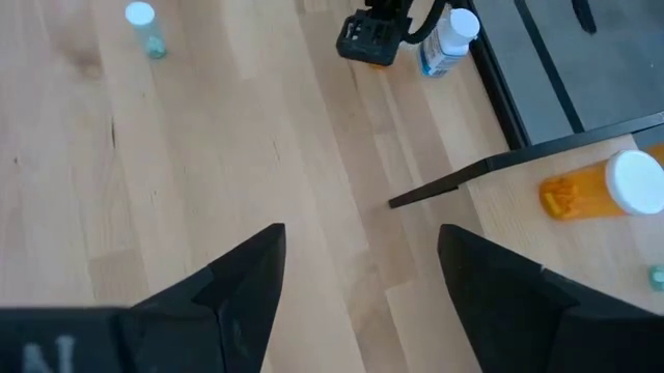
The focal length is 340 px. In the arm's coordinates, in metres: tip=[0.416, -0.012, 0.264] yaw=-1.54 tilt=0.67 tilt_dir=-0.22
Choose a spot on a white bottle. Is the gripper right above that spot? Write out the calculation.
White bottle: at (443, 47)
Where the gripper would land: (295, 270)
Offset right in the image ≈ 0.166 m
Offset up in the image ≈ 0.266 m
Image right, in the arm's axes = (cos(yaw), sin(yaw)) = (cos(-1.54), sin(-1.54)) = (0.031, -1.000)
Image up, in the arm's axes = (-sin(yaw), cos(yaw)) = (1.000, 0.031)
Move = offset right × image right + offset up × image up = 0.166 × (0.031, -1.000) + 0.266 × (1.000, 0.031) = (0.271, -0.158) m
New position = tip + move = (0.416, -0.012) + (0.271, -0.158) = (0.687, -0.170) m
Length of the move = √(0.271² + (-0.158)²) = 0.314 m
Lined up (within 0.02 m)? 0.314 ≥ 0.02, so no
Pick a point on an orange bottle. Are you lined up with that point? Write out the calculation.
Orange bottle: at (614, 188)
Where the gripper would land: (295, 270)
Offset right in the image ≈ 0.197 m
Offset up in the image ≈ 0.049 m
Image right, in the arm's axes = (cos(yaw), sin(yaw)) = (cos(-1.54), sin(-1.54)) = (0.031, -1.000)
Image up, in the arm's axes = (-sin(yaw), cos(yaw)) = (1.000, 0.031)
Move = offset right × image right + offset up × image up = 0.197 × (0.031, -1.000) + 0.049 × (1.000, 0.031) = (0.055, -0.195) m
New position = tip + move = (0.416, -0.012) + (0.055, -0.195) = (0.471, -0.207) m
Length of the move = √(0.055² + (-0.195)²) = 0.203 m
Lined up (within 0.02 m)? 0.203 ≥ 0.02, so no
